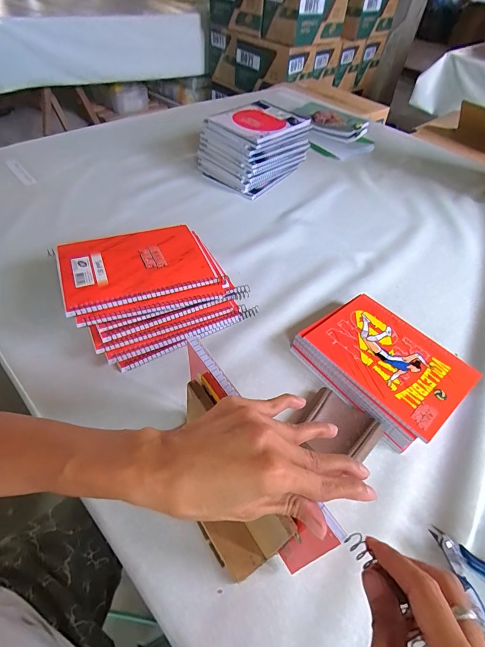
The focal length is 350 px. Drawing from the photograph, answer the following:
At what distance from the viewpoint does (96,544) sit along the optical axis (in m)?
0.501

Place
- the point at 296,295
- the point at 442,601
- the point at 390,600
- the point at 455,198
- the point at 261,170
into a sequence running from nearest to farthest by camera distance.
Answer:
the point at 442,601 → the point at 390,600 → the point at 296,295 → the point at 261,170 → the point at 455,198

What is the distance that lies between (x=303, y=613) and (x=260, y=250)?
0.538 m

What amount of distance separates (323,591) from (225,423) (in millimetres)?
229

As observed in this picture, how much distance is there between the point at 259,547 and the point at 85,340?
0.342 meters

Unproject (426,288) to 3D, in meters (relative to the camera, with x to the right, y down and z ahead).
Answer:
(0.342, -0.065, 0.644)

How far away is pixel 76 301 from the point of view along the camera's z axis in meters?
0.440

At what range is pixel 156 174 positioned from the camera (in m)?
0.835

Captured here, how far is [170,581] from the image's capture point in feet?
1.072

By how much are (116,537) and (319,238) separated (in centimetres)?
60.5

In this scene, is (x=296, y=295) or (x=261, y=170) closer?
(x=296, y=295)

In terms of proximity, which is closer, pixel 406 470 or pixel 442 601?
pixel 442 601

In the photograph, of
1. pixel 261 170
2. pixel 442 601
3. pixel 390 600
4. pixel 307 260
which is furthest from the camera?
pixel 261 170

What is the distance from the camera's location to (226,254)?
2.153 feet

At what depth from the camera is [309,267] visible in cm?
65.1

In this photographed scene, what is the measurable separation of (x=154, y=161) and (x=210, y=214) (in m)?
0.290

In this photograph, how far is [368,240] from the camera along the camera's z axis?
2.389ft

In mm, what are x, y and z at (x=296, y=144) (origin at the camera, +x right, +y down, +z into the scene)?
(127, -426, 826)

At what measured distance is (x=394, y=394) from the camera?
44.7 cm

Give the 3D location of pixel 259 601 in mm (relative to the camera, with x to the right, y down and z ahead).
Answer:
(16, 258, 321)

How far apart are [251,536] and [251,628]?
6.9 cm

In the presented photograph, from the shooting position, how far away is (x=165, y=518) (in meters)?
0.361
